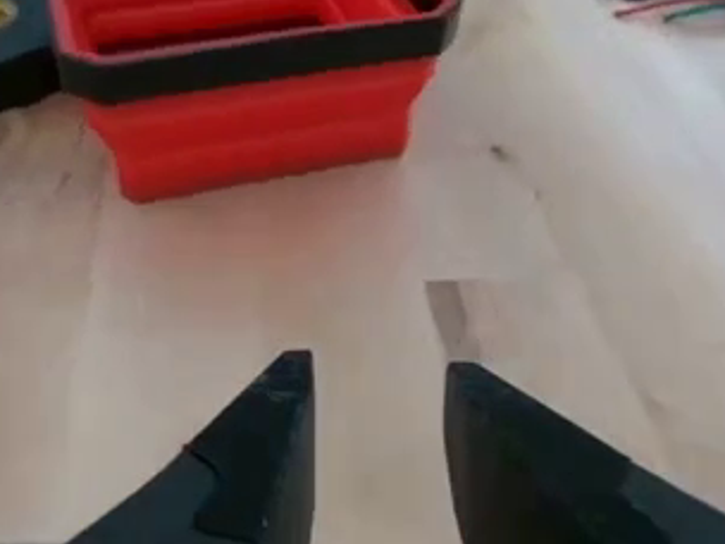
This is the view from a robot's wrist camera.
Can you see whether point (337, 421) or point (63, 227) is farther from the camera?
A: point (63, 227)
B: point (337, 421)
A: point (63, 227)

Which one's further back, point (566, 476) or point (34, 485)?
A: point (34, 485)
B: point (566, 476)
A: point (34, 485)

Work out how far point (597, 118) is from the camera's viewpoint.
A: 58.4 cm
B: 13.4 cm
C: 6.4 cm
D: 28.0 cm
D: 28.0 cm

